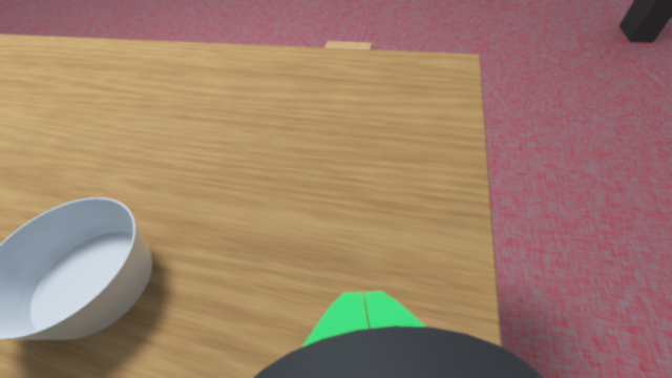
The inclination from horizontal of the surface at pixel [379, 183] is 0°.
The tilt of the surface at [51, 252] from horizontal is 76°.
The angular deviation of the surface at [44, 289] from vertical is 90°.
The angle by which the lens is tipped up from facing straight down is 40°.
